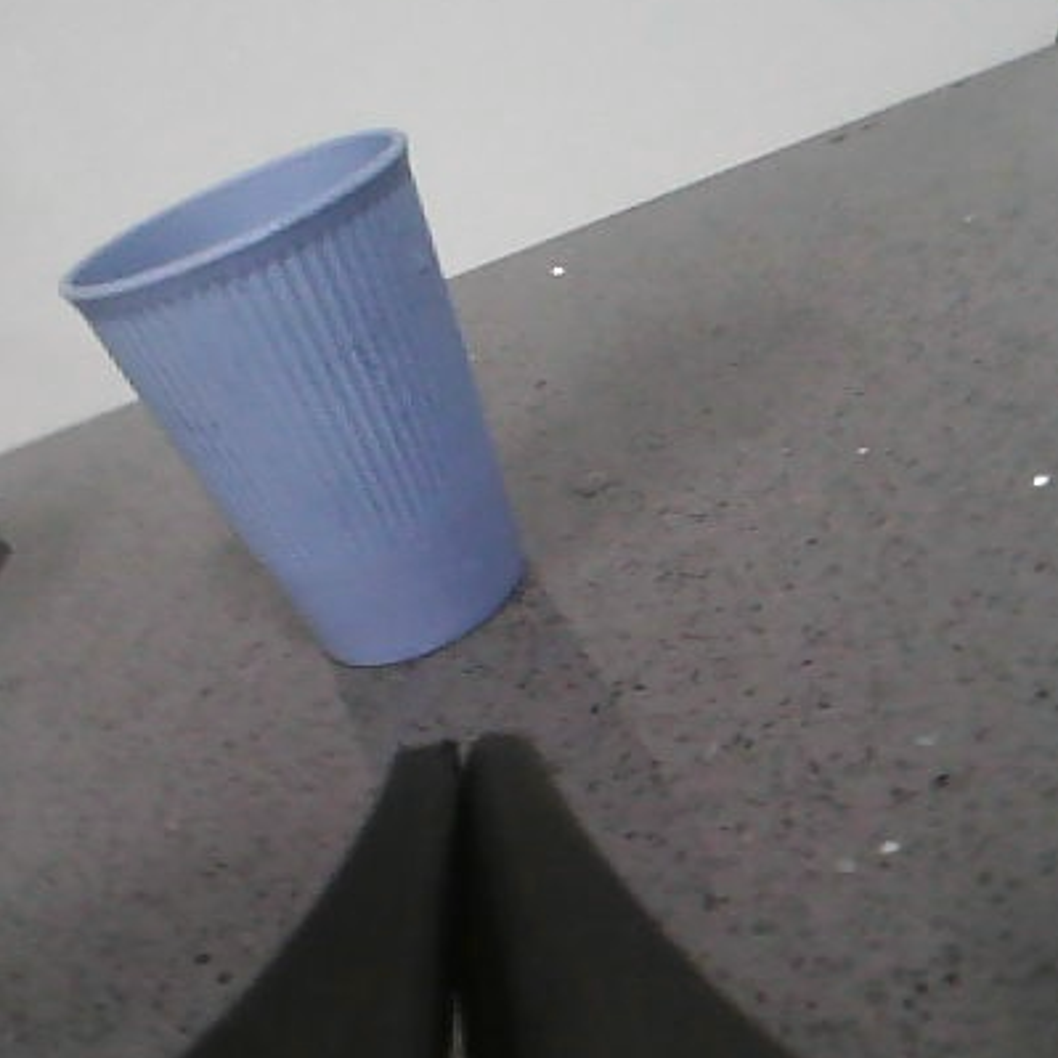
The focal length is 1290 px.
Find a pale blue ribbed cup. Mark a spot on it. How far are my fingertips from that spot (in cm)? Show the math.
Where the fingertips would meet: pixel (479, 836), depth ~ 11.7 cm
Pale blue ribbed cup: pixel (306, 407), depth ~ 26.7 cm
Forward = object depth - fingertip depth = 26.7 - 11.7 = 15.0 cm
Right of the fingertips ~ -3.5 cm
Down from the fingertips ~ -4.8 cm
Total distance = sqrt(forward**2 + right**2 + down**2) = sqrt(15.0**2 + (-3.5)**2 + (-4.8)**2) = 16.1 cm
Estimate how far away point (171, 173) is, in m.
0.563
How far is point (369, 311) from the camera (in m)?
0.265
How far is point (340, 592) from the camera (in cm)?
29.5
